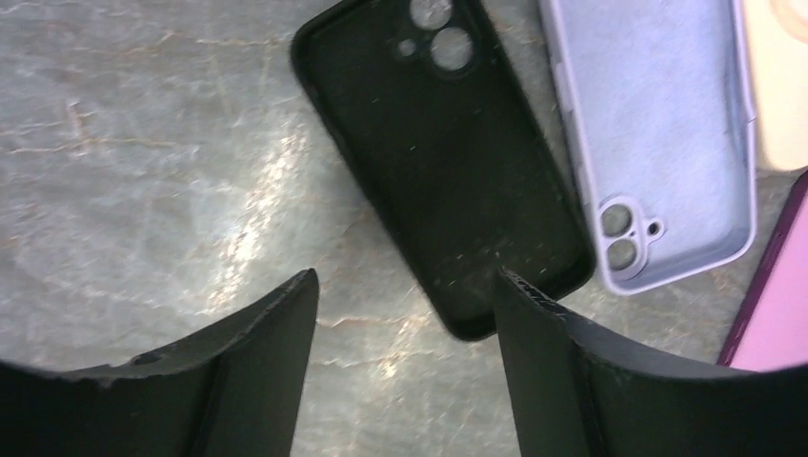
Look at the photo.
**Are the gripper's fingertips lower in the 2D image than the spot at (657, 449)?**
No.

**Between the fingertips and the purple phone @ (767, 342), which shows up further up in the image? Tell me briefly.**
In the image, the fingertips appear further up.

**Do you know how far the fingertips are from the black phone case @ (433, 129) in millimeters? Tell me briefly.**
I'd put it at 66 mm.

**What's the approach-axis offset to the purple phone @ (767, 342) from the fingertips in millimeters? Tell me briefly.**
Roughly 7 mm ahead of the tips.

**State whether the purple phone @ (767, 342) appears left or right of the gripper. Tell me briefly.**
Right, no doubt.

